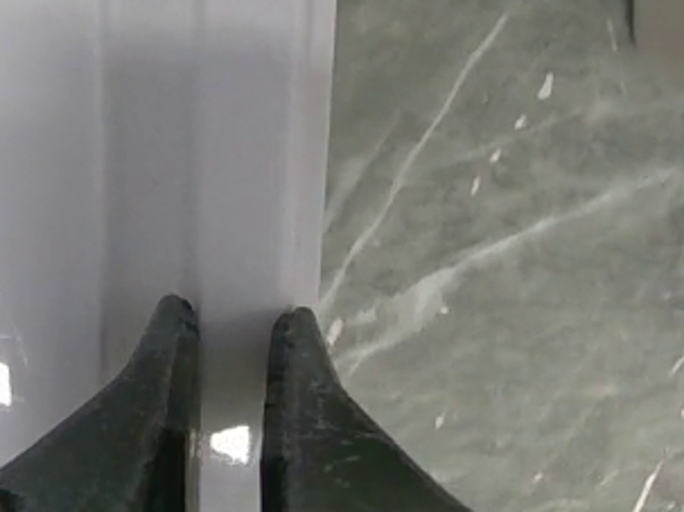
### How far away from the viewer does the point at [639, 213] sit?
28.1 cm

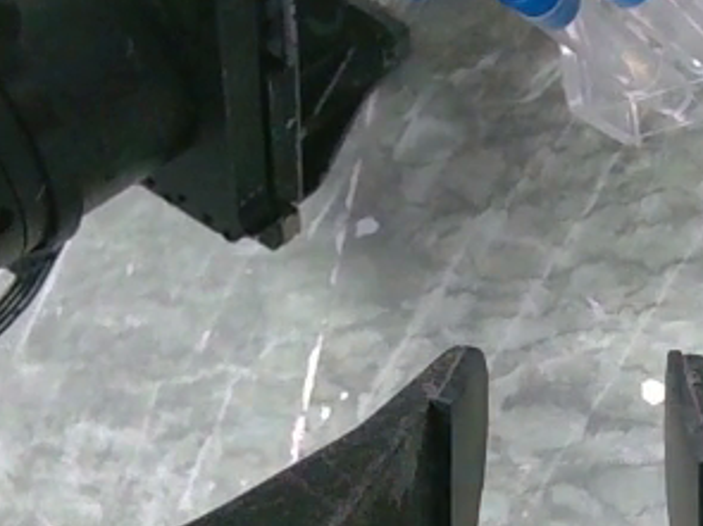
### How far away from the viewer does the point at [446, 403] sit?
13.0 cm

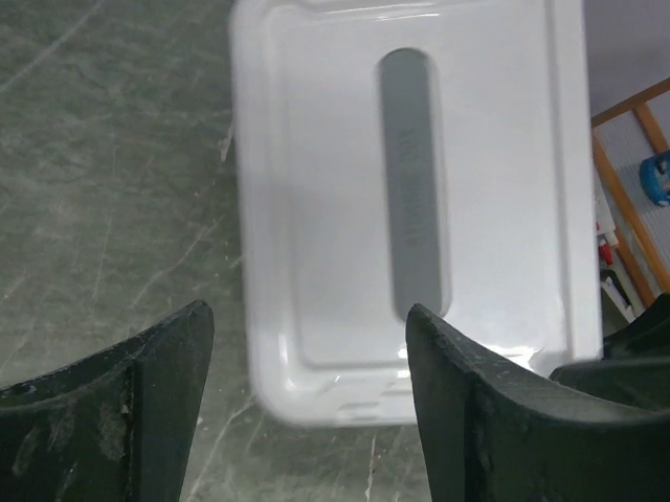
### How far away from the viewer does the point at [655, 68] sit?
58.4 cm

